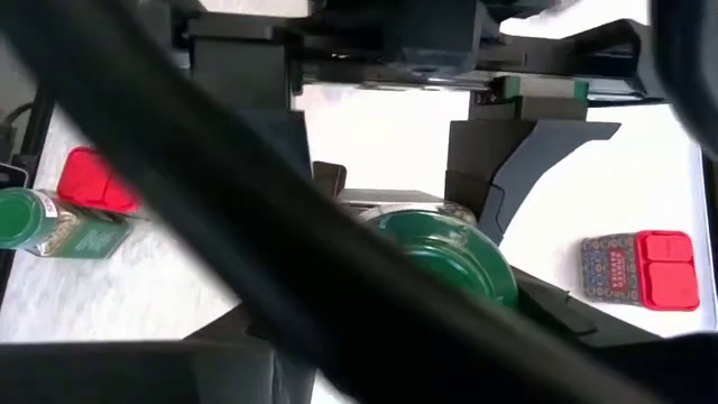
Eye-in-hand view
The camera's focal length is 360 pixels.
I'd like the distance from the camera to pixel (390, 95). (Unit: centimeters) ~40.7 cm
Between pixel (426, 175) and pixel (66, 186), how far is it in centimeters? ~32.4 cm
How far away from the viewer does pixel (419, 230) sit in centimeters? ~7.9 cm
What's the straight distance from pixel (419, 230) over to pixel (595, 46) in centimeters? ~9.1 cm
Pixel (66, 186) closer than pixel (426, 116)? Yep
